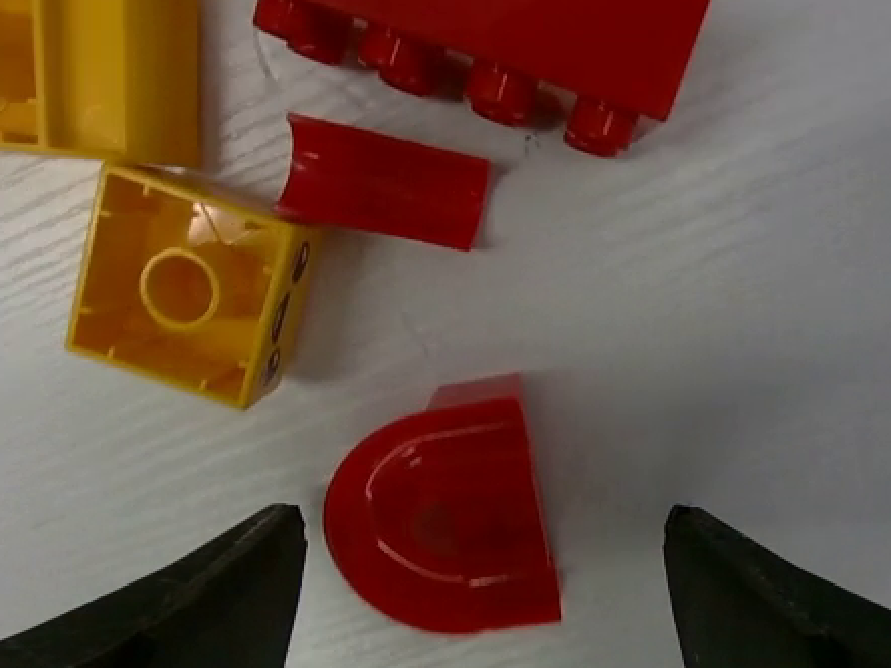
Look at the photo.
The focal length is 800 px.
Prompt: Judged from the camera's view, is the sentence 'the yellow square brick @ column 194, row 276 is not on the gripper's right' true or false?
Response: True

Prompt: If columns are counted from the image's right edge, is the yellow square brick @ column 194, row 276's column number minus the small red lego @ column 435, row 528's negative or positive?
Response: Positive

Prompt: Scanning this photo from top to bottom, which of the small red lego @ column 435, row 528 or the yellow square brick @ column 194, row 276 do you reach last?
Response: The small red lego

Prompt: Scanning the photo from top to bottom, which of the yellow square brick @ column 194, row 276 or the small red lego @ column 435, row 528 would you reach last?
Response: The small red lego

